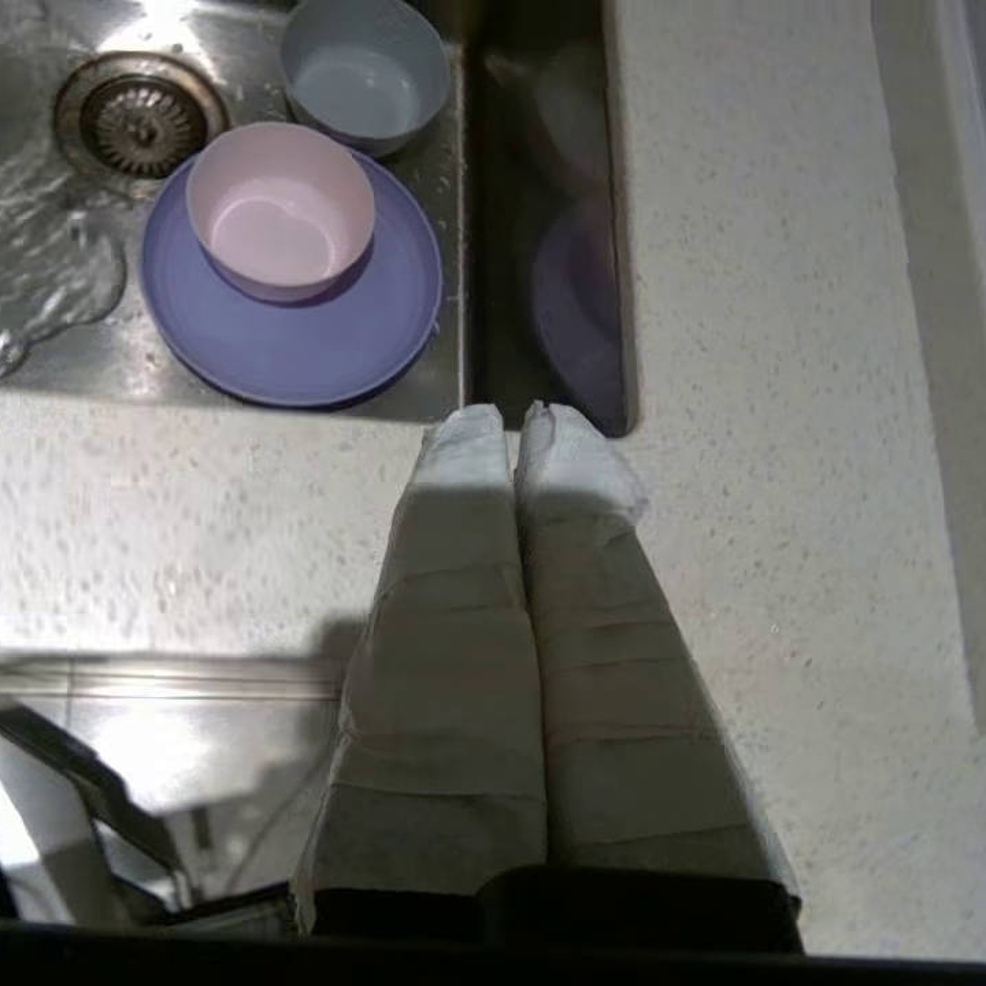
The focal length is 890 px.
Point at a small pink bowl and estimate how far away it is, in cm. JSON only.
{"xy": [281, 228], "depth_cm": 59.9}
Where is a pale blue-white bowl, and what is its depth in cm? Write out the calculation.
Location: (363, 69)
Edge pixels: (284, 78), (449, 78)
Size in pixels = 449 − 284 = 165 px
True size ≈ 12.0 cm
Depth = focal length × true size ÷ size in pixels = 890 × 12.0 ÷ 165 = 64.7 cm
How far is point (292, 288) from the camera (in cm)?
55.8
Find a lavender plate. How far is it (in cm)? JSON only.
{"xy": [307, 336], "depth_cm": 58.4}
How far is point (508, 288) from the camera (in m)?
0.601
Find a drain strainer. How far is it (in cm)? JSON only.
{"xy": [140, 115], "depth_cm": 62.0}
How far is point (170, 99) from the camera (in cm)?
62.6
